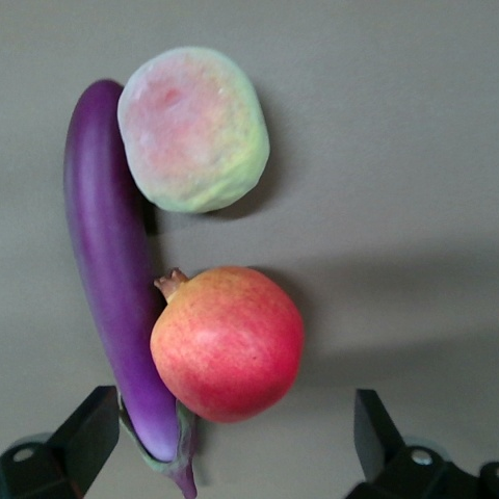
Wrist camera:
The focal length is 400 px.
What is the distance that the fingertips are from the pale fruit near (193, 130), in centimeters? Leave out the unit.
11.3

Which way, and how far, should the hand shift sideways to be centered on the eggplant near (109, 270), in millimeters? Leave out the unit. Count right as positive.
-73

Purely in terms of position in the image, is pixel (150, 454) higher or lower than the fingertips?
lower

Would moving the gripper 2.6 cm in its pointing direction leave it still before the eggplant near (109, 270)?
yep

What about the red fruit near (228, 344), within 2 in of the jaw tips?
yep

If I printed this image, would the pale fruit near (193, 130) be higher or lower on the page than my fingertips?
higher

